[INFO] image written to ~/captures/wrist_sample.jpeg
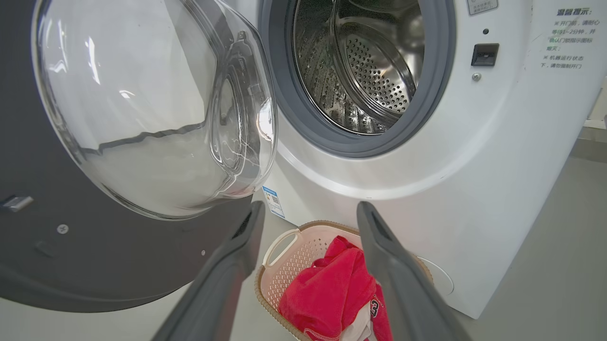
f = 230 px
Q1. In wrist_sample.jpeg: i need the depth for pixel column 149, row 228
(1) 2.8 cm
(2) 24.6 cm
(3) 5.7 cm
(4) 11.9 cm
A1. (2)

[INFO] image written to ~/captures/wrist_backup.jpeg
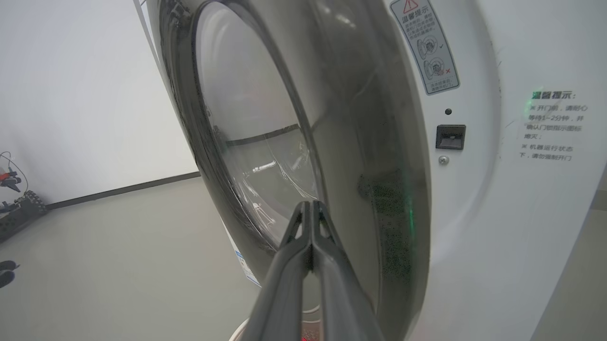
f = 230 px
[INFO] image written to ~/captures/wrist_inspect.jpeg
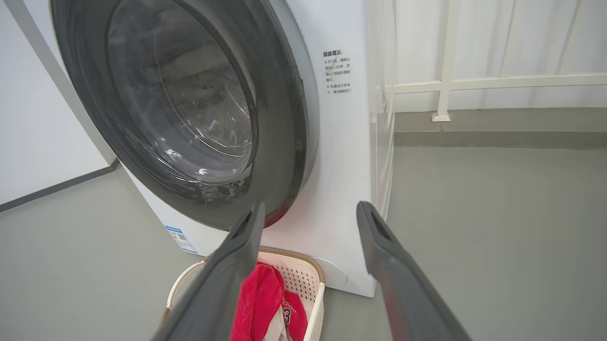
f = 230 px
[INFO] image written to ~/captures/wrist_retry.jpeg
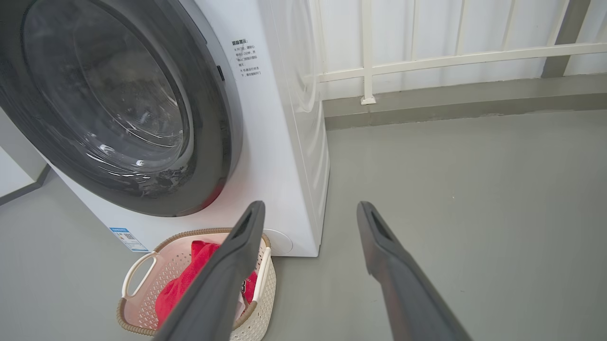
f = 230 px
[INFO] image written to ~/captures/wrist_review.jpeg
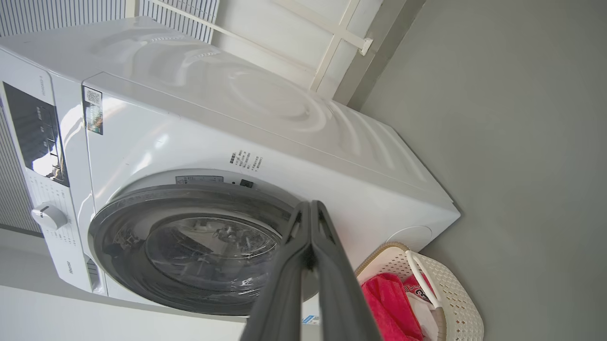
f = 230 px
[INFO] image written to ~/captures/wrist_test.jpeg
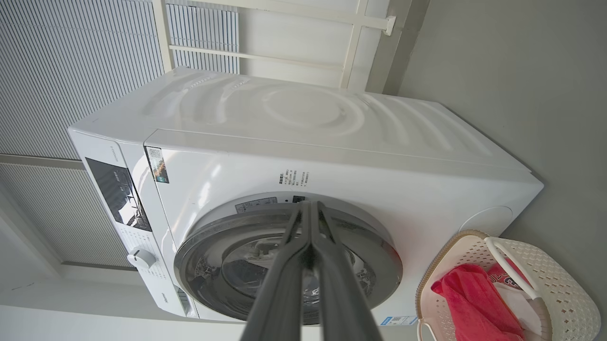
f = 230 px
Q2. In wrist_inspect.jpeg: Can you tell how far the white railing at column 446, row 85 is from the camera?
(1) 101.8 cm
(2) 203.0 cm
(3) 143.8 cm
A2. (1)

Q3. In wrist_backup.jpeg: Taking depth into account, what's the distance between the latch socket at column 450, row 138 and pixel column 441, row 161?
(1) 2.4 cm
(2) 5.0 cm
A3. (1)

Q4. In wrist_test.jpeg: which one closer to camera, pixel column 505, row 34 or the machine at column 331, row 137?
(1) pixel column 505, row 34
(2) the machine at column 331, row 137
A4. (2)

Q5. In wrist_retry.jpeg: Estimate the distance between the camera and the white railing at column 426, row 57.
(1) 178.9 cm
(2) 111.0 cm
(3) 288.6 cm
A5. (2)

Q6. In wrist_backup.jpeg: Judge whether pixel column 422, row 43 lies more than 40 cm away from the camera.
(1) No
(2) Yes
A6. (1)

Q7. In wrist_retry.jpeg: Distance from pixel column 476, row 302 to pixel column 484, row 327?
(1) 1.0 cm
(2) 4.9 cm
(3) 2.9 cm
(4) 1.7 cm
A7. (2)

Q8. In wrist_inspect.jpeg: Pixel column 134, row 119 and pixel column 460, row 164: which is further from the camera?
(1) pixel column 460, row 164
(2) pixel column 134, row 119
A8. (1)

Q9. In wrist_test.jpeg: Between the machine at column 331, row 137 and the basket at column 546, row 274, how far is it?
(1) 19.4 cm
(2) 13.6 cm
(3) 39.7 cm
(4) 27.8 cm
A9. (3)

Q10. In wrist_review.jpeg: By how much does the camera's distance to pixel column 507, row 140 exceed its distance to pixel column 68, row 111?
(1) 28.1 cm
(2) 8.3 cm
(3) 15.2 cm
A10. (3)

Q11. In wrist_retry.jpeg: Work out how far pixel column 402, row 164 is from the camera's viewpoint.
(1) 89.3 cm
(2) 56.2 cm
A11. (1)

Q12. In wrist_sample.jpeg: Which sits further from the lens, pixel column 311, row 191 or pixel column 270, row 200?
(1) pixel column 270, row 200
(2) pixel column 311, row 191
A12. (1)

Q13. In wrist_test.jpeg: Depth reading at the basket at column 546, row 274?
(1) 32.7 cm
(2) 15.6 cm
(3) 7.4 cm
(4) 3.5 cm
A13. (1)

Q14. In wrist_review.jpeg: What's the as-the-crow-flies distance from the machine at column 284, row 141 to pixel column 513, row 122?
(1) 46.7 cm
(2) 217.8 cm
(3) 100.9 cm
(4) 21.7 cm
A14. (1)

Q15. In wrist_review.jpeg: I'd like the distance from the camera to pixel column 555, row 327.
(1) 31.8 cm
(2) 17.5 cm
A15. (1)

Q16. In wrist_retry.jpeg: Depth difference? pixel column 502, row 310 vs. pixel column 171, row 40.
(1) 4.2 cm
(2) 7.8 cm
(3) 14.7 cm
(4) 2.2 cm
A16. (3)

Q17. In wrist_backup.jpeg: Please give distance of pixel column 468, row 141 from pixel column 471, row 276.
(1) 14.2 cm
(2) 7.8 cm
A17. (1)

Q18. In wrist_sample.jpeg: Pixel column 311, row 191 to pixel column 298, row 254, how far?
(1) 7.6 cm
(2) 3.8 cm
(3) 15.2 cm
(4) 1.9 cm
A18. (3)

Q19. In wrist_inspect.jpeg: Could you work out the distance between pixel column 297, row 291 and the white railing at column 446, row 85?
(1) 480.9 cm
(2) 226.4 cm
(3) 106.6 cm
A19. (3)

